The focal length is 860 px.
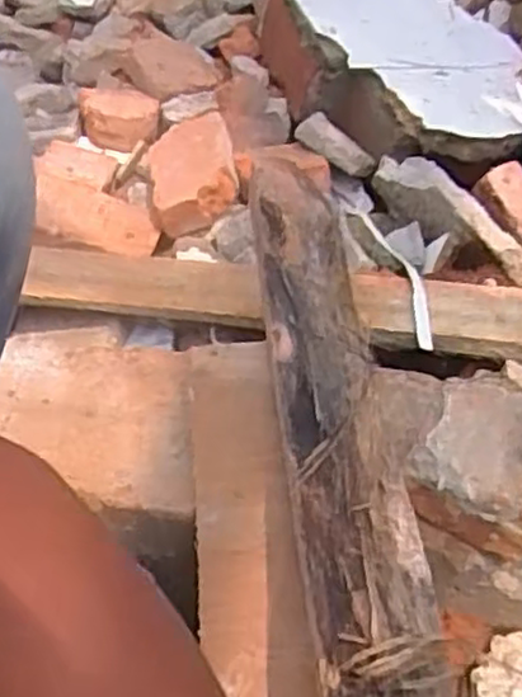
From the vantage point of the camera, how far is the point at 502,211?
797 millimetres

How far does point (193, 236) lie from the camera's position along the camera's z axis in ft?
2.754

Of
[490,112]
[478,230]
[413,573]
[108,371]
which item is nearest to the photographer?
[413,573]

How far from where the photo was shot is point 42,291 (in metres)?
0.741

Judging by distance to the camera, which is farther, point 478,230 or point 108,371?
point 478,230

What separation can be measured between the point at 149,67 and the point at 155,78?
20 millimetres

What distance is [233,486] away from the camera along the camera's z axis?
566 millimetres

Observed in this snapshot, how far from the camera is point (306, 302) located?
0.576 m

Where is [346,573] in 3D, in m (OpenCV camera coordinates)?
(0.044, 0.115, 0.447)

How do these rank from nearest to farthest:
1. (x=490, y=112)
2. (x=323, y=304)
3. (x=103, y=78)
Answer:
1. (x=323, y=304)
2. (x=490, y=112)
3. (x=103, y=78)

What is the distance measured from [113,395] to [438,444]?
0.255 meters

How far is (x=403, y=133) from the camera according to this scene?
33.15 inches

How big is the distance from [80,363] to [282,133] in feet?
1.317

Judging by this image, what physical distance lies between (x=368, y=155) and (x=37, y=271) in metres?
0.353

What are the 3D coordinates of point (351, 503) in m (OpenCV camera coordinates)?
(0.049, 0.084, 0.473)

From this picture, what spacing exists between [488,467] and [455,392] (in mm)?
54

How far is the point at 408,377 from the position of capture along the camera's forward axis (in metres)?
0.632

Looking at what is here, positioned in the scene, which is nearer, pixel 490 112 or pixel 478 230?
pixel 478 230

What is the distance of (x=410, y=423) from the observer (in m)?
0.603

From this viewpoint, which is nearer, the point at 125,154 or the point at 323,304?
the point at 323,304

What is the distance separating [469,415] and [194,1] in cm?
76.1

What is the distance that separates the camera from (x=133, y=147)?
3.054 feet

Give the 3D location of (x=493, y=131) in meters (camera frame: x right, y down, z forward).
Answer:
(0.232, -0.217, 0.843)
